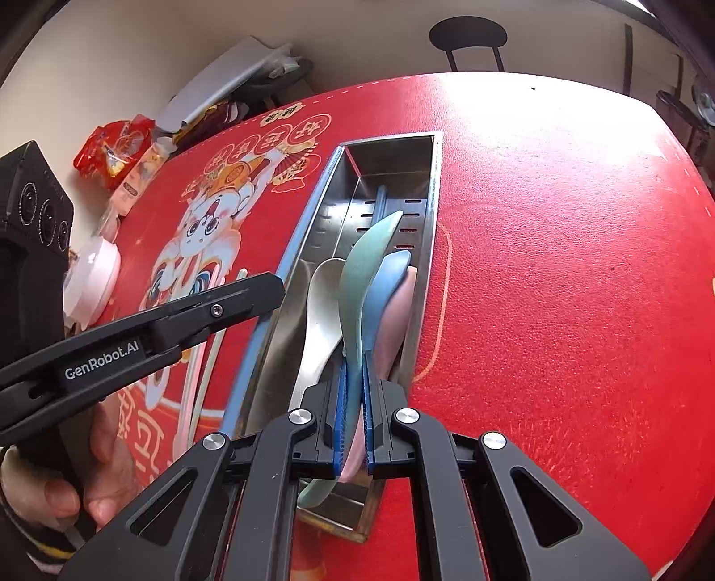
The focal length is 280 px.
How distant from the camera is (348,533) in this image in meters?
0.10

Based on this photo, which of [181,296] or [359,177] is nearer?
[359,177]

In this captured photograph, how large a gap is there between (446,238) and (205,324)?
0.17m

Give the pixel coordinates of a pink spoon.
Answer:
(398, 322)

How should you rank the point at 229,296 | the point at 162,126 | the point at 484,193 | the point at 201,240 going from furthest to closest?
the point at 162,126 > the point at 201,240 > the point at 484,193 > the point at 229,296

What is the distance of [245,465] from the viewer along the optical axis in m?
0.06

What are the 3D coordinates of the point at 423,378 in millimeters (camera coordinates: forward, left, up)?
(162, -44, -50)

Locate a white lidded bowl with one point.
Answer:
(96, 268)

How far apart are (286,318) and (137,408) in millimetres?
284

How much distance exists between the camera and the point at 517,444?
0.12m

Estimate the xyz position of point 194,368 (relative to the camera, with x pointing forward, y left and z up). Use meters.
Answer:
(0.229, 0.151, -0.067)

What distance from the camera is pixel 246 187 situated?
341 mm

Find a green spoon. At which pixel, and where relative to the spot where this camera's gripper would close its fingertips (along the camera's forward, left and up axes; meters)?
(364, 268), offset (-0.020, -0.004, 0.048)

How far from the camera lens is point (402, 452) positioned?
0.07 m

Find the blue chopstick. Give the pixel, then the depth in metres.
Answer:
(293, 250), 0.182 metres

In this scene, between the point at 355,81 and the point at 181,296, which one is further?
the point at 355,81

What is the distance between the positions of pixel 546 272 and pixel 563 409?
93 millimetres

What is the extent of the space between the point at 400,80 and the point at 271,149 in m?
0.24

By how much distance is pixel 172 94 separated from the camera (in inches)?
28.88

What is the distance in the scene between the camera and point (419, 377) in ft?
0.53

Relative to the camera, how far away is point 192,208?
39.4cm

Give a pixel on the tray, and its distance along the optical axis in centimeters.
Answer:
(432, 201), 16.4 centimeters
